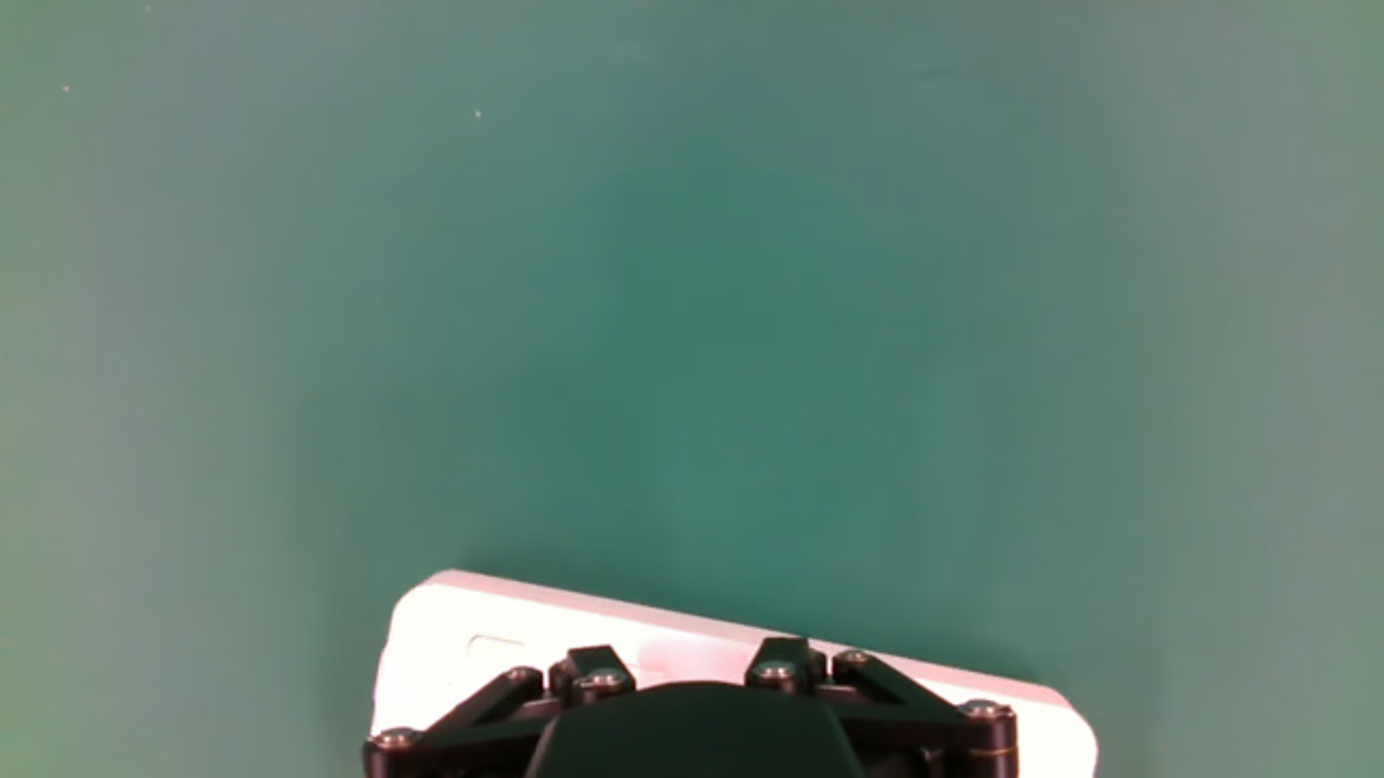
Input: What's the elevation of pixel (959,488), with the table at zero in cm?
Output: About 0.0cm
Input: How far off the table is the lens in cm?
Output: About 31.2cm
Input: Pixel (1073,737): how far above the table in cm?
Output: About 2.8cm
